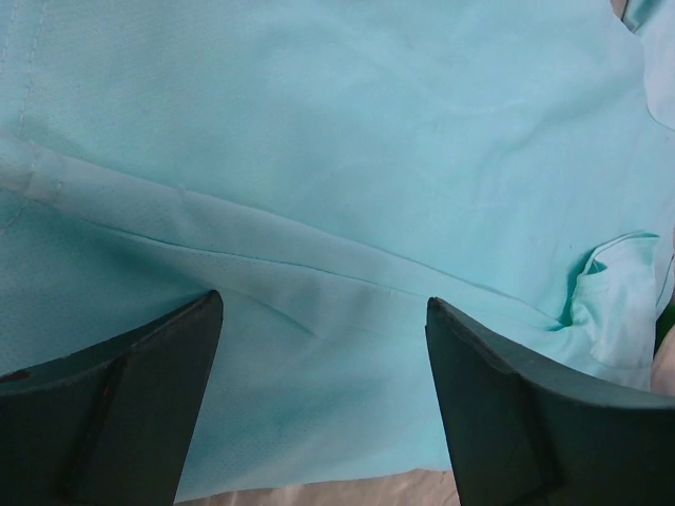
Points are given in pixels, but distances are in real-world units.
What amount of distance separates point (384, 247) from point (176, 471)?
0.408 ft

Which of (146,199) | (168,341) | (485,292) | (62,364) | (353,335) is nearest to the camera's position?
(62,364)

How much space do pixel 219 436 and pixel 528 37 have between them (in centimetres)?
27.4

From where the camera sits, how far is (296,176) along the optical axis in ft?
0.542

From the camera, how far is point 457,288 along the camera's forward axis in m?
0.231

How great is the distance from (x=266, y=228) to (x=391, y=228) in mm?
67

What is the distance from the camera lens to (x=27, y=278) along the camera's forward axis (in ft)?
0.380

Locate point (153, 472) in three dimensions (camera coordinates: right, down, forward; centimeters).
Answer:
(-4.5, 5.3, 10.0)

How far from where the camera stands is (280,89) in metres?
0.158

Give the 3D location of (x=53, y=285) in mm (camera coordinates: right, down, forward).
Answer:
(-83, 9, 120)

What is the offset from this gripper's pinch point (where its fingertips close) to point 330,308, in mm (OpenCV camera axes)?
(4, 5, 29)

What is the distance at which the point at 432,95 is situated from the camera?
0.207 m

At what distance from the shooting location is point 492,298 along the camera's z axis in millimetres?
251

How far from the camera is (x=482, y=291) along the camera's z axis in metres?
0.245

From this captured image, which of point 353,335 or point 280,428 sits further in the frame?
point 353,335

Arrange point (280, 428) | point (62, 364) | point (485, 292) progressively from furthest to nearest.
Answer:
point (485, 292) → point (280, 428) → point (62, 364)

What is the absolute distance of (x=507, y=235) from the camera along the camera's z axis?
0.847 ft

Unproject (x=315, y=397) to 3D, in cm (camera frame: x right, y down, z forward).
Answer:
(-0.9, 6.3, 18.1)

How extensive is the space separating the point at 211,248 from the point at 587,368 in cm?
32.2

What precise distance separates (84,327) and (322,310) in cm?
8.7

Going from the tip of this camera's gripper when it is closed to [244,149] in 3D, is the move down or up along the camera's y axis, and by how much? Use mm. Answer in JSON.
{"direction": "up", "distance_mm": 57}

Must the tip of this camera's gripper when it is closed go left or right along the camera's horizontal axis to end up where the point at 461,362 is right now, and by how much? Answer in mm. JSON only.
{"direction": "right", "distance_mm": 38}

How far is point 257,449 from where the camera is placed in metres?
0.163

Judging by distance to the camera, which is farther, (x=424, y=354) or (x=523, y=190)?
(x=523, y=190)

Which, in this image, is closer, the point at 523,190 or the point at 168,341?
the point at 168,341

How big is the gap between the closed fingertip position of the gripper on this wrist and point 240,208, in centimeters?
4.5

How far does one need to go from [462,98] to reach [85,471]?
0.221 metres
